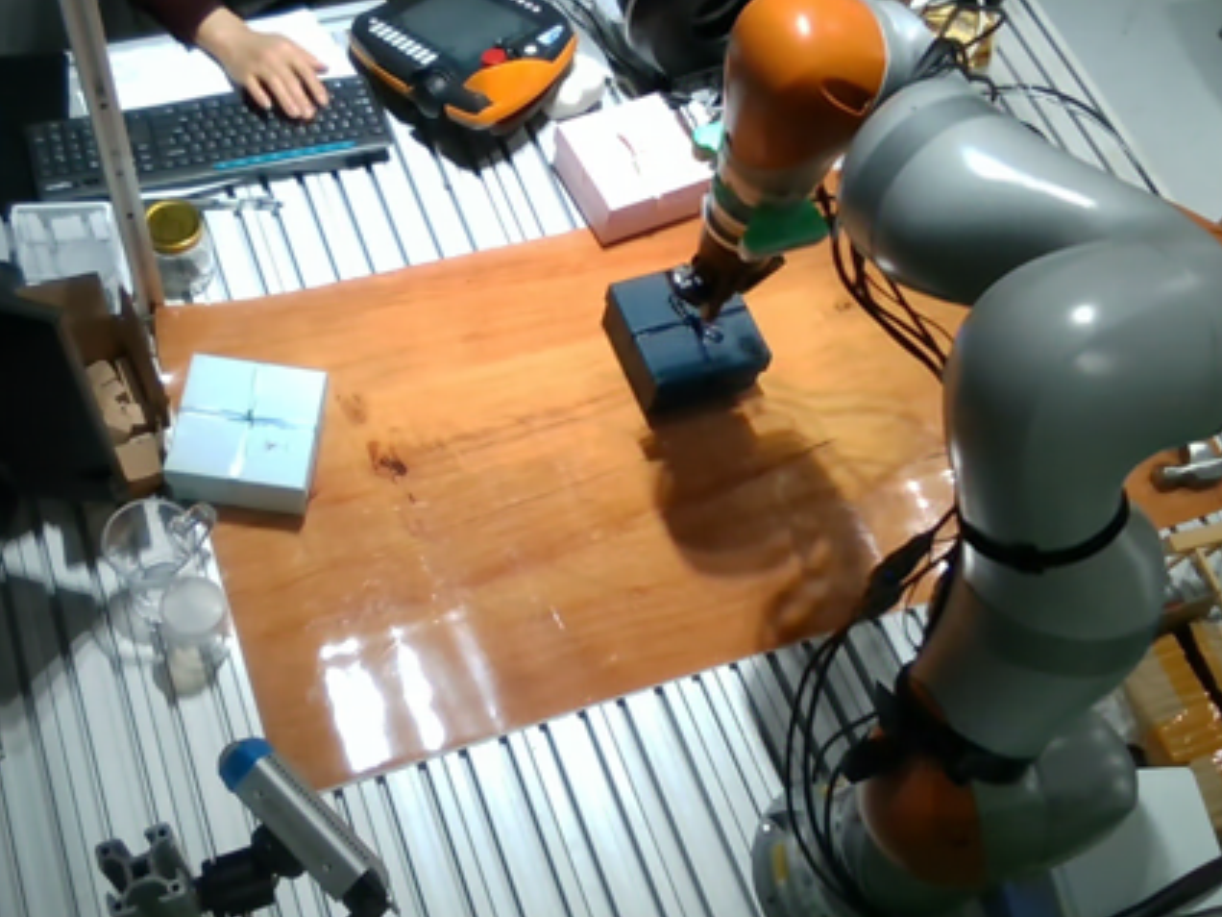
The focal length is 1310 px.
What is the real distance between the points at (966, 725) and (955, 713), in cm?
1.1
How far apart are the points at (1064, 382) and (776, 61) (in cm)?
39.8
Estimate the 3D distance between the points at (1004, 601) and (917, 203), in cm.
27.4
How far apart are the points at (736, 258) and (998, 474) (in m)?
0.524
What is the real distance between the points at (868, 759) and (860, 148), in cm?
45.1
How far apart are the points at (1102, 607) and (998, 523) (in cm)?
9.1
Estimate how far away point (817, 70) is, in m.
1.004
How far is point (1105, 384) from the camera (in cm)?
74.2
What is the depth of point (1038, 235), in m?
0.860
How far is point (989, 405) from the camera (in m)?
0.772
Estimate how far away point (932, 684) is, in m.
0.947
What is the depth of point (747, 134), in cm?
109.2
